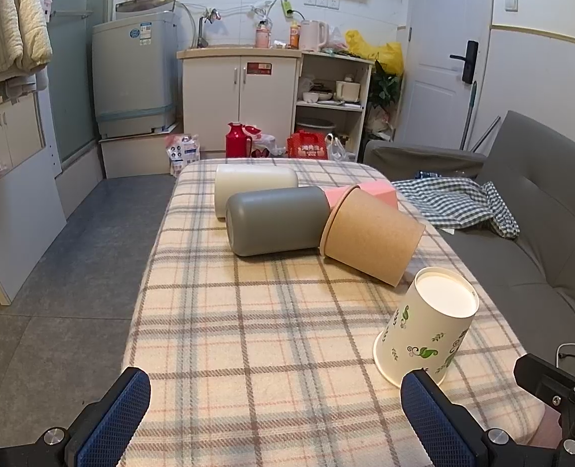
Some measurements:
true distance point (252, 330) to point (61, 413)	73.7 cm
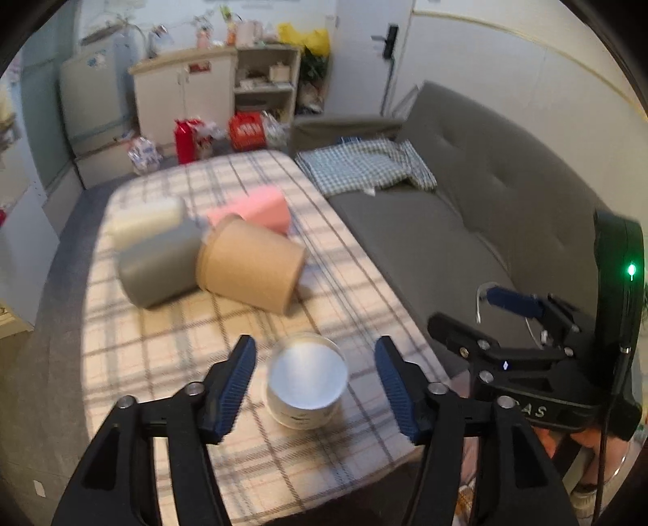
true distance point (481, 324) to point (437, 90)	95.5 cm
